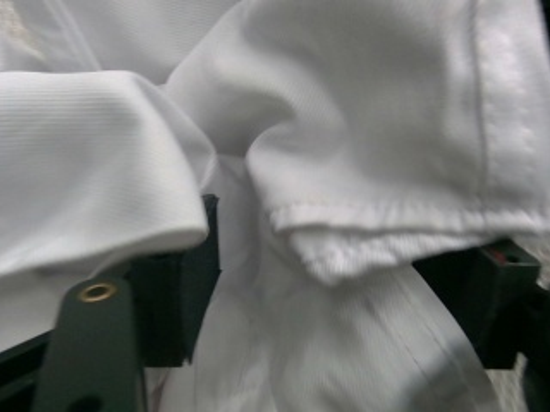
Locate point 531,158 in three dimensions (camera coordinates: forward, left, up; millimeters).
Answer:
(69, -48, 9)

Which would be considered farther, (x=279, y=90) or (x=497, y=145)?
(x=279, y=90)

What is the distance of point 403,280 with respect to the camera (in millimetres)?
78

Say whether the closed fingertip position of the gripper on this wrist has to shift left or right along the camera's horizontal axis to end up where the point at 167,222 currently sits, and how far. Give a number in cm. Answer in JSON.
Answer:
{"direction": "left", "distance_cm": 3.3}

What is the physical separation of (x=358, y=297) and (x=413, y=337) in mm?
13

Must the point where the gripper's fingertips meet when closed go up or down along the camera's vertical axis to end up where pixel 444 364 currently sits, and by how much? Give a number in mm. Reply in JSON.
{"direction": "down", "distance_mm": 23}

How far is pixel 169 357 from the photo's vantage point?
0.07 metres

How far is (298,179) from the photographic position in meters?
0.09

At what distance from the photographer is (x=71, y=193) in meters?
0.08

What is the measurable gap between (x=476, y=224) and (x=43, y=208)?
0.304 ft

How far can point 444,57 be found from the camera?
6.9 cm

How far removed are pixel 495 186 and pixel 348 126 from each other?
0.03 meters

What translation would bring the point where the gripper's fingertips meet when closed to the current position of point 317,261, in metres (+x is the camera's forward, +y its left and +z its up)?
(-0.037, 0.003, -0.004)

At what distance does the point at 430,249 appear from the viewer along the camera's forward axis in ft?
0.24

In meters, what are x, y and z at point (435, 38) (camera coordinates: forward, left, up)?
(0.069, -0.030, 0.031)

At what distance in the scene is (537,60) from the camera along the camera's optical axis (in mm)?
68

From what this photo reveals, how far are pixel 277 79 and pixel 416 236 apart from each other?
0.05m

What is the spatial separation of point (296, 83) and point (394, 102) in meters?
0.02

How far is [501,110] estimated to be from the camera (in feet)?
0.22

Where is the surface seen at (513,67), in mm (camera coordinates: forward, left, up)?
(68, -44, 26)

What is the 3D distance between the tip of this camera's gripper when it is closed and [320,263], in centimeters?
3.7

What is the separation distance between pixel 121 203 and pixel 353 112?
0.177ft

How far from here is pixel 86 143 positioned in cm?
8.1
